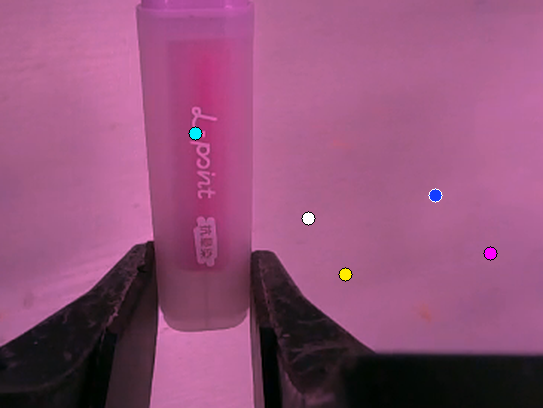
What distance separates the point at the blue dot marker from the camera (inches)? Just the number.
12.2
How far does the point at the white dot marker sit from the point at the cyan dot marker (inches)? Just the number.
6.3
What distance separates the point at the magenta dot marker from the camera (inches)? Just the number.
13.0
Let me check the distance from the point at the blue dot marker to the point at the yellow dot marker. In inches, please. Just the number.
2.5
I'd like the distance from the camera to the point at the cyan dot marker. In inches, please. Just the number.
4.8
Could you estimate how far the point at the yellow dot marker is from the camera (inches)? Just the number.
11.5
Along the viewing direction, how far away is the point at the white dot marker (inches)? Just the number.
11.0
